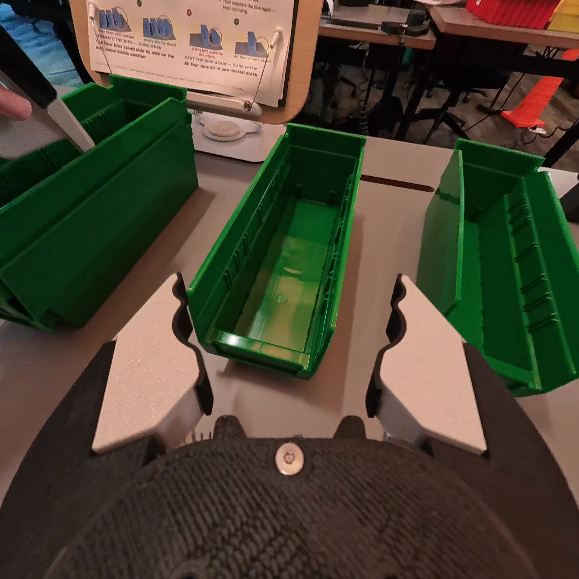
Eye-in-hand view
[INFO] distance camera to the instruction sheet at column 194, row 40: 325 mm
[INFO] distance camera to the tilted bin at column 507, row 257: 285 mm
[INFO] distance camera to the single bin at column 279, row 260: 317 mm
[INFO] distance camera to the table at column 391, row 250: 343 mm
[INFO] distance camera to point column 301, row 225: 357 mm
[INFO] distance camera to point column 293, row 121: 2088 mm
